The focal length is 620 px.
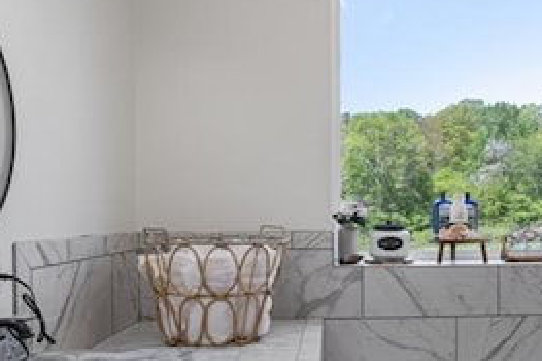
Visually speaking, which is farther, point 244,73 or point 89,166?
point 244,73

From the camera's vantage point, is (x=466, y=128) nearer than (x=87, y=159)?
No

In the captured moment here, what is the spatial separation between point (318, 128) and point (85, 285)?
1.10m

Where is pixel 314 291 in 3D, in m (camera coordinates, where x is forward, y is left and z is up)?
(2.63, -0.19, -0.48)

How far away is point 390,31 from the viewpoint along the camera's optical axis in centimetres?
296

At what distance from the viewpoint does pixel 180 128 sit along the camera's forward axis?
2776 mm

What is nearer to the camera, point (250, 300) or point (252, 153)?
point (250, 300)

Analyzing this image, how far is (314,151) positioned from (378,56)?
0.63m

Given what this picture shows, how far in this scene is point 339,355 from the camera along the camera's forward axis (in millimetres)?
2603

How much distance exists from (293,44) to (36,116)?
1.15 metres

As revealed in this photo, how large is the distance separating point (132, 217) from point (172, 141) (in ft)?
1.18

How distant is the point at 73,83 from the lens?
7.17ft

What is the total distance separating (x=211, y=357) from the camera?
189cm

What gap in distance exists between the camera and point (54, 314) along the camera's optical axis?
1998 millimetres

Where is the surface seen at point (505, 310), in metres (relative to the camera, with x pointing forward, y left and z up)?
(2.54, -1.02, -0.57)

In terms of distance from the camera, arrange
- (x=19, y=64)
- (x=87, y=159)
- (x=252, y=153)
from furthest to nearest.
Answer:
(x=252, y=153), (x=87, y=159), (x=19, y=64)

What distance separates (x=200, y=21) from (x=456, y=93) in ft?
3.94

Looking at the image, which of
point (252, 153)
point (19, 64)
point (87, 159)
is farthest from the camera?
point (252, 153)

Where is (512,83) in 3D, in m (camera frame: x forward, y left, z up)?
(2.91, -1.18, 0.47)

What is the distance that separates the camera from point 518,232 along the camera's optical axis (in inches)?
109

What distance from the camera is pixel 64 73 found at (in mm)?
2132

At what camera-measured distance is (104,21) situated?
2.47m

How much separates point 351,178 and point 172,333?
1189 millimetres
